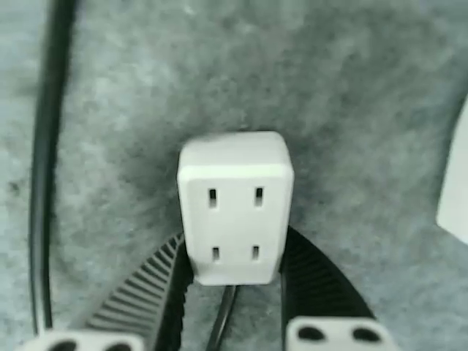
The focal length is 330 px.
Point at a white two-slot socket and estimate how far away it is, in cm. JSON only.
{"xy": [236, 175], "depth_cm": 8.3}
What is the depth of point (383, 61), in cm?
9.3
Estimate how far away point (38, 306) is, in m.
0.119
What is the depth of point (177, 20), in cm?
8.7
